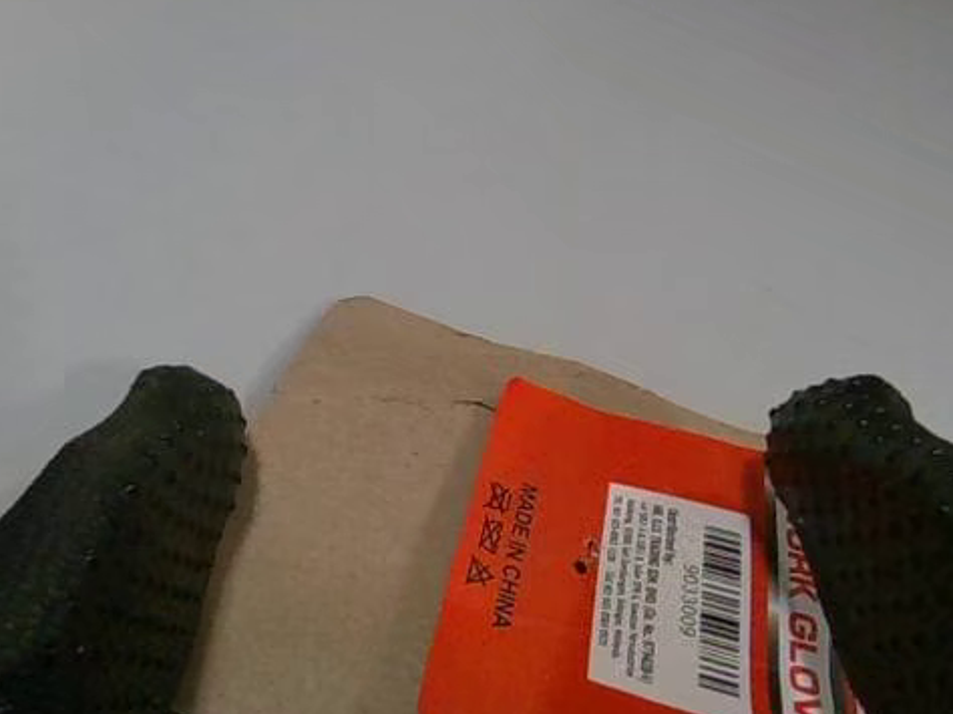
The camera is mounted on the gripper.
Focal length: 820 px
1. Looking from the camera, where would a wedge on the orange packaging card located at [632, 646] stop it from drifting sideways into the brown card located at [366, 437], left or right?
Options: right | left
left
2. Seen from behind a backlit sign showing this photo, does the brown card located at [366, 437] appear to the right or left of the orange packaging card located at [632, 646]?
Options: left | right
right
